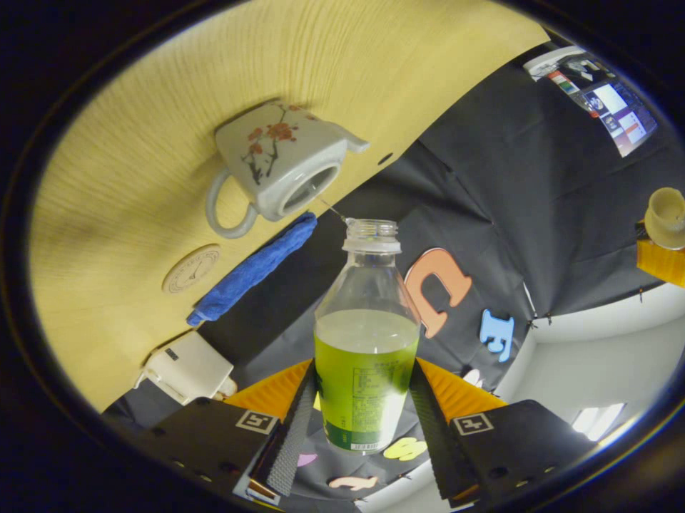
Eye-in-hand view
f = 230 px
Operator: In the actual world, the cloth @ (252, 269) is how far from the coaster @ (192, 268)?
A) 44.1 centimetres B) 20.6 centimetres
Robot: B) 20.6 centimetres
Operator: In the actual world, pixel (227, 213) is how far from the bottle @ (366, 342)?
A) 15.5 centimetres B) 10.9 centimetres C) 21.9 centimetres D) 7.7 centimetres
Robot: C) 21.9 centimetres
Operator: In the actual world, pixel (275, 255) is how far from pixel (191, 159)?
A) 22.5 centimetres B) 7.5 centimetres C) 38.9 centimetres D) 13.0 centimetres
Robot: C) 38.9 centimetres
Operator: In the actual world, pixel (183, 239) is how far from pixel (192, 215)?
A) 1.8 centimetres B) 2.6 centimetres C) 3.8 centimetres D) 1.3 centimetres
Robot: C) 3.8 centimetres
